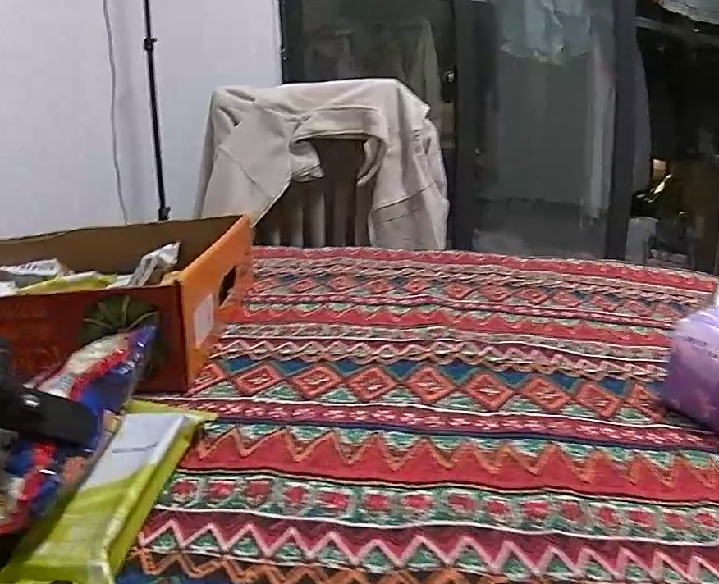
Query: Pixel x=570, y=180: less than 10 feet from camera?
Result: yes
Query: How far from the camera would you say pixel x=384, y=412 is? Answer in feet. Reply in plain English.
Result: It's about 1.1 feet away.
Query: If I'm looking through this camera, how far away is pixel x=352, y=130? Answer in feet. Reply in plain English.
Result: It's roughly 4.2 feet from the lens.
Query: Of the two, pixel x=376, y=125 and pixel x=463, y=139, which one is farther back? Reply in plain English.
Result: Pixel x=463, y=139 is the farther one.
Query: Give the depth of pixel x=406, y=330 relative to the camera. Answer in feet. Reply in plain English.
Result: The camera is 1.5 feet from pixel x=406, y=330.
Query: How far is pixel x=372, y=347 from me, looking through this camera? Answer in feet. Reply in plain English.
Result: I'd estimate 1.4 feet.
